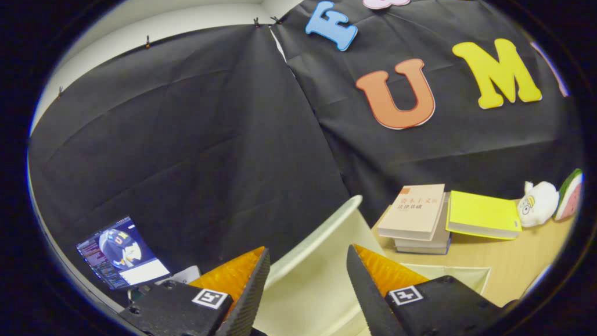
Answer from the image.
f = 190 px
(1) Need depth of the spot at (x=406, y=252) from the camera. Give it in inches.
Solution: 17.5 inches
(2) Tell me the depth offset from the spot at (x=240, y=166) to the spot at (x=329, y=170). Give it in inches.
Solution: 6.0 inches
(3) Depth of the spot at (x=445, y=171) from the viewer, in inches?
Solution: 23.7 inches
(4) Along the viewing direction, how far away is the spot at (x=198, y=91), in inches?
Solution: 28.1 inches
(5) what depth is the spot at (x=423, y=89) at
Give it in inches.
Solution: 21.7 inches
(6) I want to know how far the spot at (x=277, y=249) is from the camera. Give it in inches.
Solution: 32.0 inches
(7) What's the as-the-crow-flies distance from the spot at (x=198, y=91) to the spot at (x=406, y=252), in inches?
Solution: 43.2 inches
